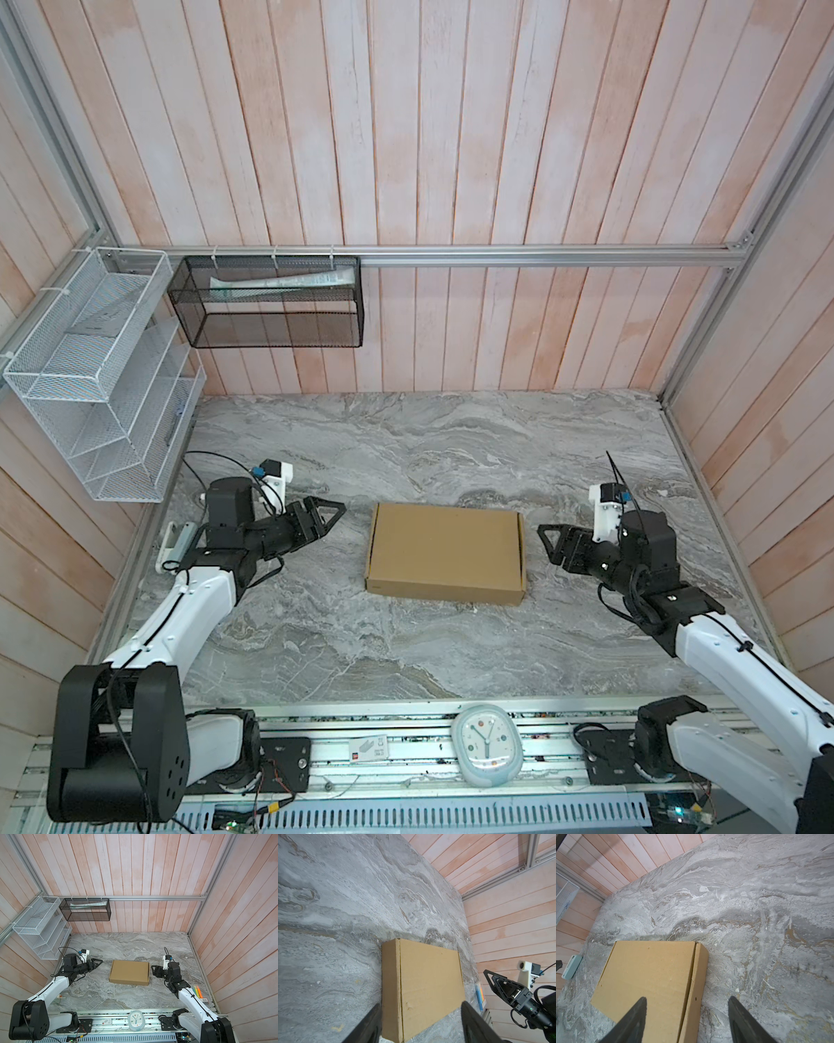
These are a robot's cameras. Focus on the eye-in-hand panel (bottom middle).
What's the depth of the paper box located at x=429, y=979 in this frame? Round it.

26cm

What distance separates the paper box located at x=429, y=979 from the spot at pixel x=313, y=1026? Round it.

20cm

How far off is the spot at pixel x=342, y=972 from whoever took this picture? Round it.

19cm

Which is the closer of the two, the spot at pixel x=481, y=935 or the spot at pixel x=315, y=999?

the spot at pixel x=315, y=999

